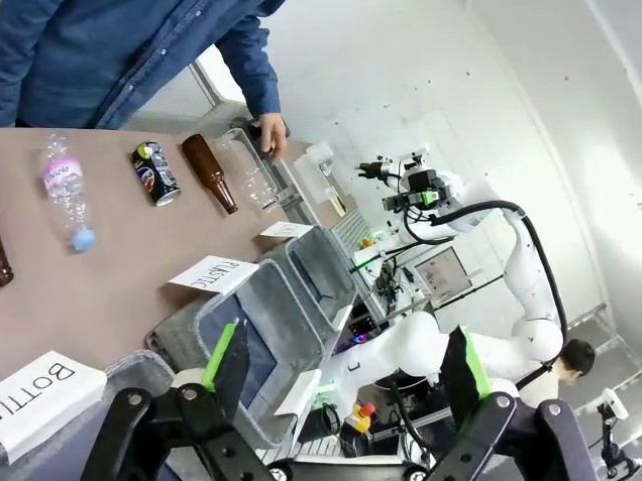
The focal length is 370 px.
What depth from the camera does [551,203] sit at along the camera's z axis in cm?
299.9

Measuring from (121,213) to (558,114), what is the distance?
324.5 centimetres

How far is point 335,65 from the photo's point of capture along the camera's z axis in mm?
3240

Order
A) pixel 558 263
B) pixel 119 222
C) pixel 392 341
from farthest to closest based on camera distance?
pixel 558 263
pixel 392 341
pixel 119 222

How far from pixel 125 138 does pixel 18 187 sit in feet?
0.90

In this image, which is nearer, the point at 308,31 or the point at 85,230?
the point at 85,230

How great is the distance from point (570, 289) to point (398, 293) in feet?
7.08

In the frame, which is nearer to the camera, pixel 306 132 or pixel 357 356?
pixel 357 356

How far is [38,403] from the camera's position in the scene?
0.23 meters

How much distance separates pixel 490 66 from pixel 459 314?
2440 mm

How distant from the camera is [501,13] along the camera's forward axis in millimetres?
2447

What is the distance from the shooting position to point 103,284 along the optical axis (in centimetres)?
43.2

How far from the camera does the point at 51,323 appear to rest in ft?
1.10

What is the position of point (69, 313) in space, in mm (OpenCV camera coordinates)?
(-305, 87, 364)

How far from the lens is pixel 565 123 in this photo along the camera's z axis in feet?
8.14

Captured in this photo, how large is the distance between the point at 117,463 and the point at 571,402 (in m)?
3.43

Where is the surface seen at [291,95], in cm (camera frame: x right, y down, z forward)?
(-29.3, -143.3, 341.3)

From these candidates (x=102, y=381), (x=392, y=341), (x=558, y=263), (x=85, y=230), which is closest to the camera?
(x=102, y=381)

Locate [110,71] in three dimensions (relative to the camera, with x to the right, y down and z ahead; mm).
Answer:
(-346, -281, 489)

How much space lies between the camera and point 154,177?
586 mm

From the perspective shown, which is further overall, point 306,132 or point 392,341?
point 306,132

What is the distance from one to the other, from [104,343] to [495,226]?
3401 mm

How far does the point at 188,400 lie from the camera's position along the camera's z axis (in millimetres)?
93
